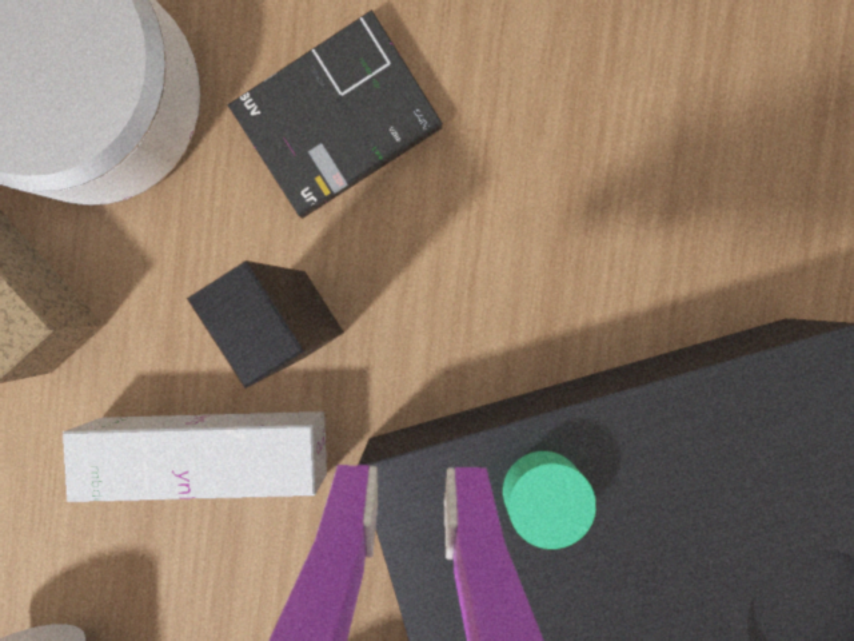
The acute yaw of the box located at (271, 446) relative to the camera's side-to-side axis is 2 deg.
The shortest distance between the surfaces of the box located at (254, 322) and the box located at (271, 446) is 0.022 m.
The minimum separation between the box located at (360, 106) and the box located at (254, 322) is 0.021 m.
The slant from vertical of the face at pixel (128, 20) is 90 deg.
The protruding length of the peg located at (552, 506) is 0.013 m.
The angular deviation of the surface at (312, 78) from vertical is 90 deg.
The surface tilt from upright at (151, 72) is 47 deg.
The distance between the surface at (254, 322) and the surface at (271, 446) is 0.066 m.
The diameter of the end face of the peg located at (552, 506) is 0.027 m.
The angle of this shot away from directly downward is 3 deg.
